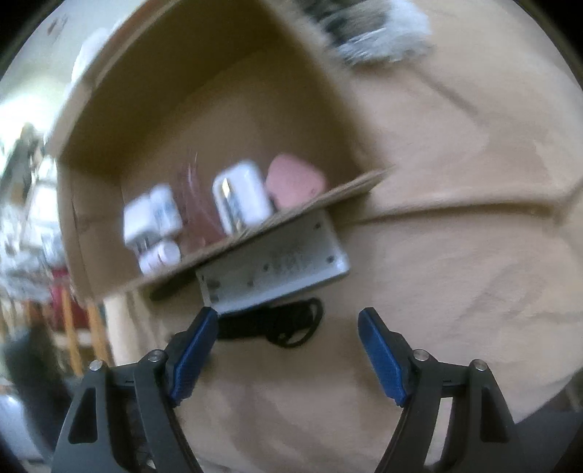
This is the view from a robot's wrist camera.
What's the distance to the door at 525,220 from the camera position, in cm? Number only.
Can't see any door

Camera-to-spot at 230,295 range, in cm? Number only.
16.3

Camera-to-beige blanket at 455,254 range, in cm? Number only.
11.3

